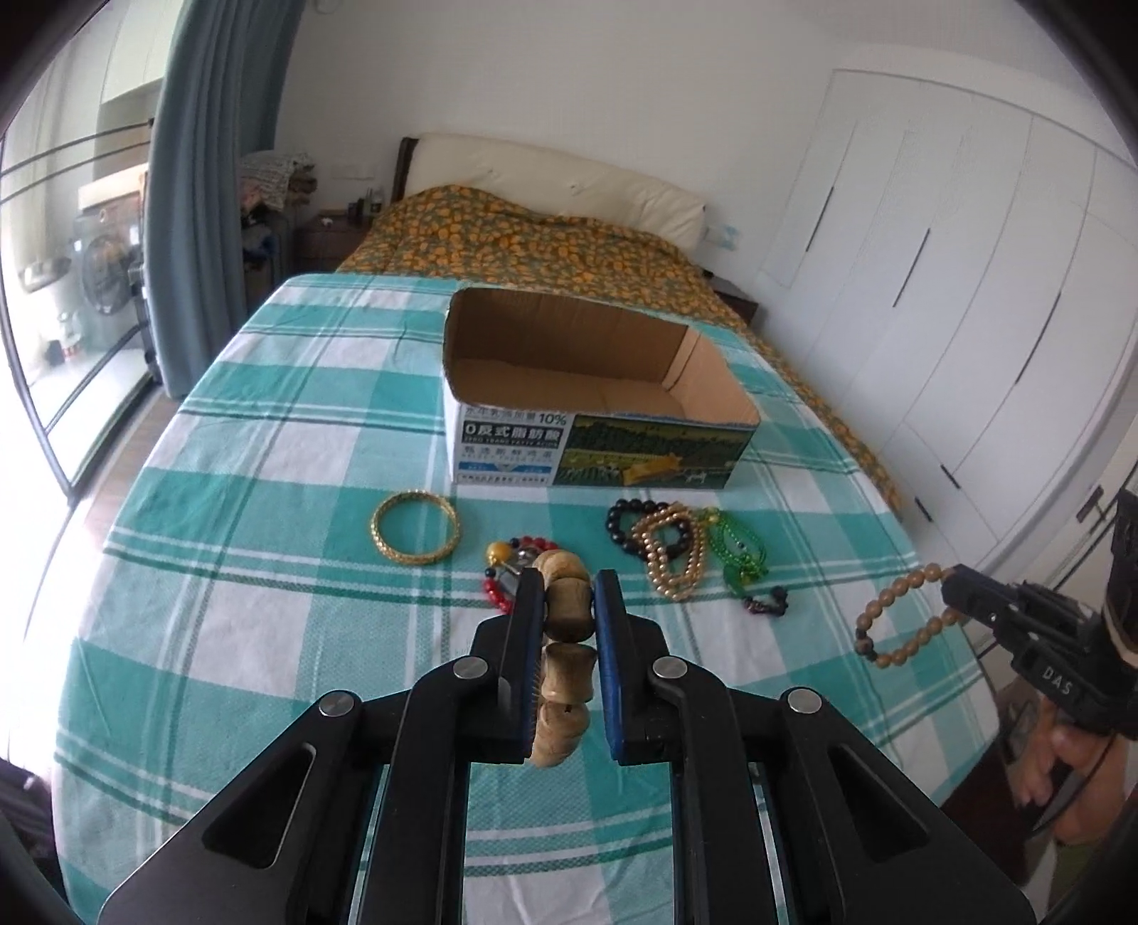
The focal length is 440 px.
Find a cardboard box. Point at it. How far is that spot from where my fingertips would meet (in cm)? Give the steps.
Where the fingertips would meet: at (563, 586), depth ≈ 13.1 cm
Cardboard box: at (562, 390), depth ≈ 49.4 cm
Ahead = object depth − fingertip depth = 49.4 − 13.1 = 36.3 cm
Right of the fingertips ≈ -0.2 cm
Down from the fingertips ≈ -12.7 cm
Distance = √(ahead² + right² + down²) = √(36.3² + (-0.2)² + (-12.7)²) = 38.5 cm
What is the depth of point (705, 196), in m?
2.220
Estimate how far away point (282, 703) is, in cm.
18.9
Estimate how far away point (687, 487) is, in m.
0.422
